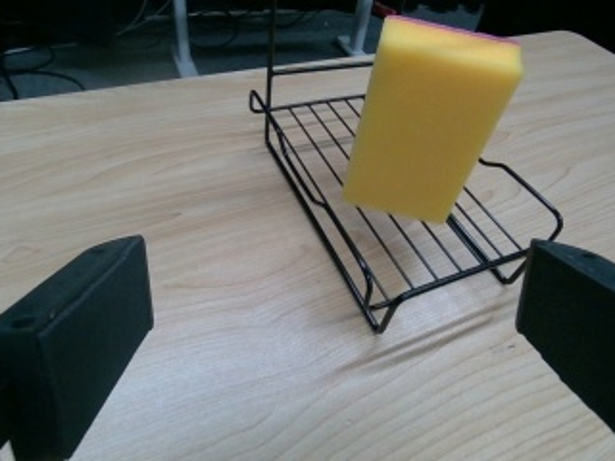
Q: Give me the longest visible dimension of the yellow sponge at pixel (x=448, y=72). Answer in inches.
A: It measures roughly 4.3 inches.
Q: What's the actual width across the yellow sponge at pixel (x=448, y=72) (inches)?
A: Looks like 2.6 inches.
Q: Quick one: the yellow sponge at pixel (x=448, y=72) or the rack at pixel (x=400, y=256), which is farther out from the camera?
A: The rack is further.
